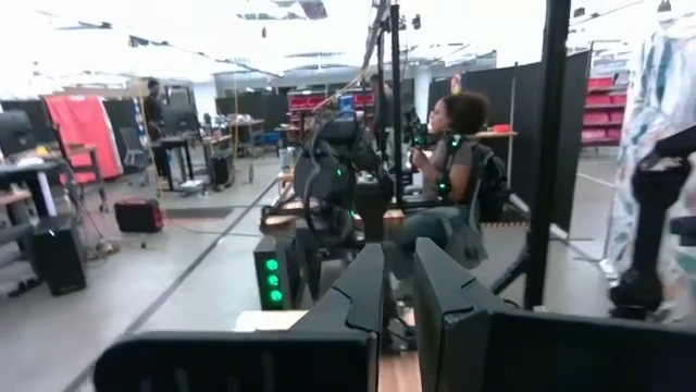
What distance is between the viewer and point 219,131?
18.633 ft

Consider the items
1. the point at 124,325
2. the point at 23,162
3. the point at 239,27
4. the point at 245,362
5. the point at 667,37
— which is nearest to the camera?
the point at 245,362

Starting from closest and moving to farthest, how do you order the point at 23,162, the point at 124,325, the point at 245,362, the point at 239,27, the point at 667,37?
the point at 245,362
the point at 667,37
the point at 124,325
the point at 23,162
the point at 239,27

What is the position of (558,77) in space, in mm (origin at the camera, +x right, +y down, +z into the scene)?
(398, -231, 667)

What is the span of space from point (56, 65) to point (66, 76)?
16.0 centimetres

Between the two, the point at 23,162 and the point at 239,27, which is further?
the point at 239,27

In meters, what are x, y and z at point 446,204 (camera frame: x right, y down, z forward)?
(0.565, 0.031, 2.071)

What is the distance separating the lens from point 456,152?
6.625 feet

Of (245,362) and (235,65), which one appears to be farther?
(235,65)

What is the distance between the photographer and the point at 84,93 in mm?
4921

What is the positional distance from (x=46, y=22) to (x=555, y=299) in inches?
254.29

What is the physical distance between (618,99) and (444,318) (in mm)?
7510

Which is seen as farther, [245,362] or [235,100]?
[235,100]

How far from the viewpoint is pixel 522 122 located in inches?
145.02

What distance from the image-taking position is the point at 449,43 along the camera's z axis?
4946mm

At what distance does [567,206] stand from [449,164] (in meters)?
2.051

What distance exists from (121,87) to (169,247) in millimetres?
2867

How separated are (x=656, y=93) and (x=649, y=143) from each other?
31.0 cm

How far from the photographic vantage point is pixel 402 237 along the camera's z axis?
193.7 cm

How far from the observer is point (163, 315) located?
2.619 meters

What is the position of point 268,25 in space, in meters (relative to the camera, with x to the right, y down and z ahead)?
(-1.207, -2.543, 5.147)

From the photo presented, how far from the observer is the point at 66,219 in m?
3.146

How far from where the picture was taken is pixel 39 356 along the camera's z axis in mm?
2243
